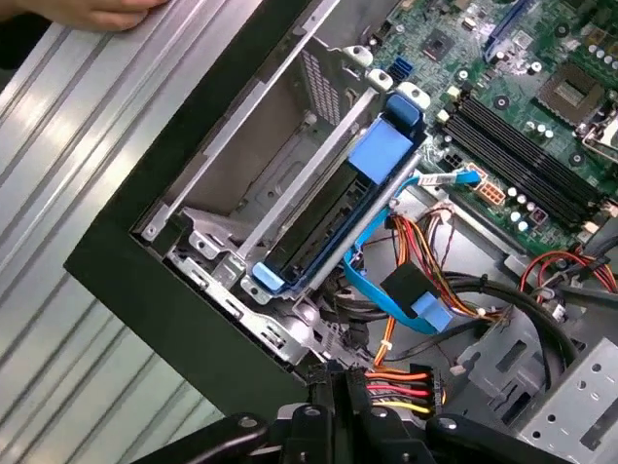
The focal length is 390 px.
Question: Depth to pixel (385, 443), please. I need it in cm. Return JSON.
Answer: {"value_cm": 9.4}

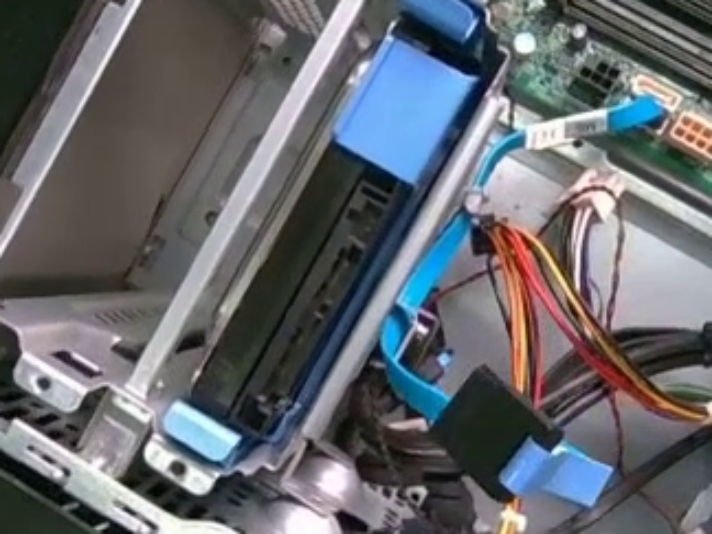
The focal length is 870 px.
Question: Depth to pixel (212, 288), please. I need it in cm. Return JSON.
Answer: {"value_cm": 20.1}

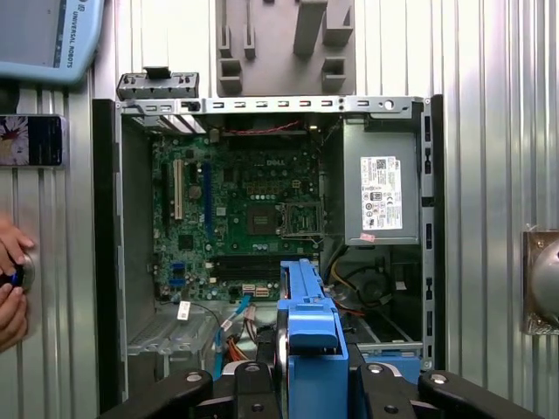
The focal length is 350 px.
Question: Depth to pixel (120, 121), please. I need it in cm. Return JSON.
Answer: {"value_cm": 35.5}

